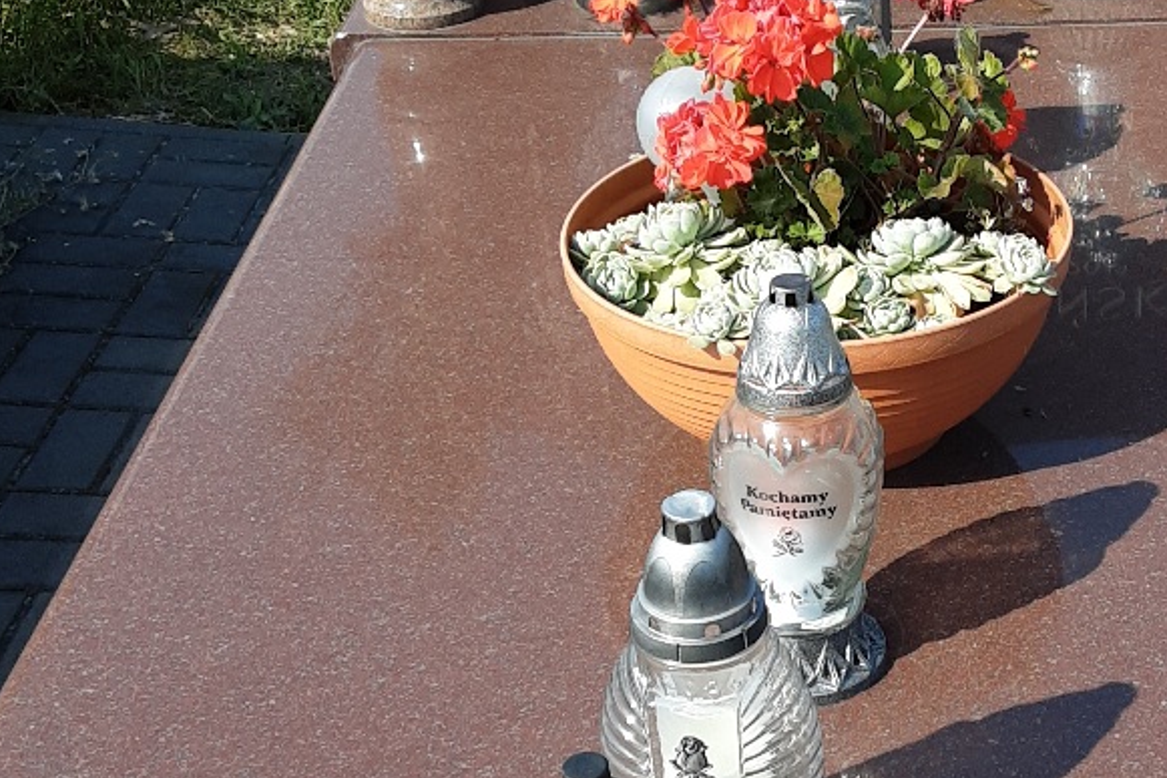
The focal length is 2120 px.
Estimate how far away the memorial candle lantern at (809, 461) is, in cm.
128.5
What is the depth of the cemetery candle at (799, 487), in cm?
128.5
